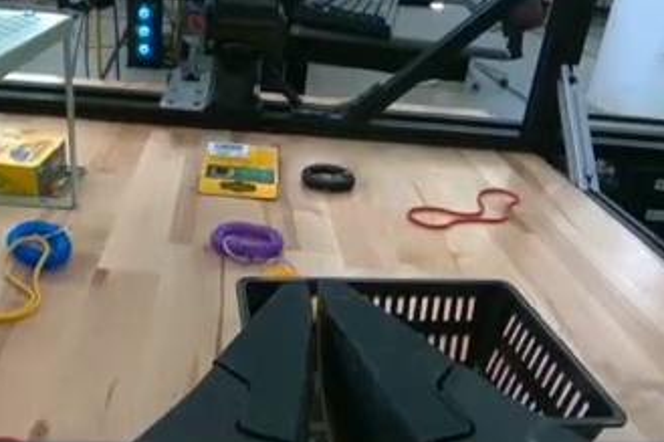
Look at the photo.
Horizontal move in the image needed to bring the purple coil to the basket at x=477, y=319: right.
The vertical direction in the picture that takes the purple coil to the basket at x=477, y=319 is down.
